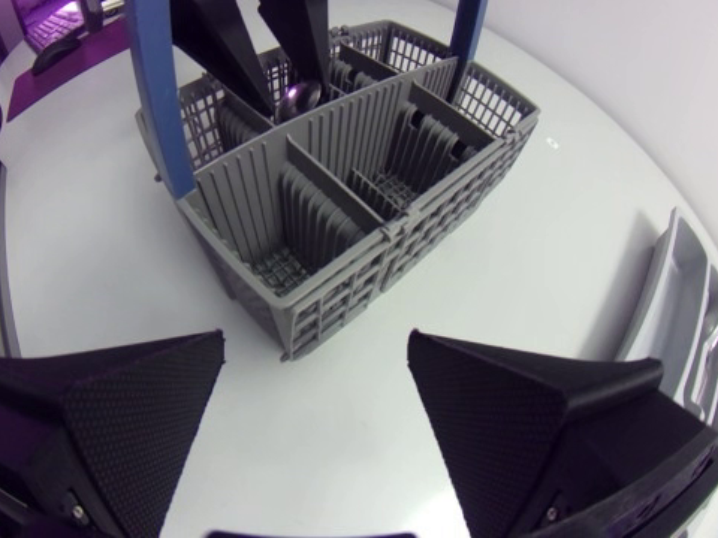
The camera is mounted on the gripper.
Q: How far does the camera sit from the spot at pixel (238, 85)? Use inches.
A: 5.1
Q: depth from camera for the spot at pixel (395, 498)
Use inches.
A: 7.2
Q: When you look at this photo, can you tell me which of the two, the spot at pixel (507, 88) or the spot at pixel (108, 193), is positioned farther away from the camera that took it?
A: spot at pixel (108, 193)
Q: Please report the distance between the lens and the spot at pixel (83, 214). Use inches.
A: 9.6
Q: What's the depth of the spot at pixel (332, 426) in this frame? Use inches.
A: 7.9
Q: Along the viewing direction, how far away is the spot at pixel (392, 247)? Use inches.
A: 5.7
Q: Checking: how far is the spot at pixel (238, 85) from the spot at pixel (83, 214)? Use inches.
A: 9.4
